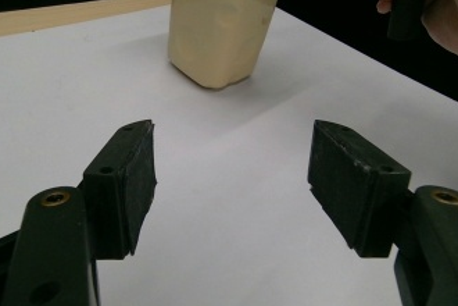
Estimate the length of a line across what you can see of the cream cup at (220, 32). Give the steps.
True size ~ 9.8 cm
Opposite edges: (170, 32), (267, 32)
Size in the image = 267 - 170 = 97 px
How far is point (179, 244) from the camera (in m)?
0.195
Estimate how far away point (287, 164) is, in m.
0.265
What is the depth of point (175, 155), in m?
0.248
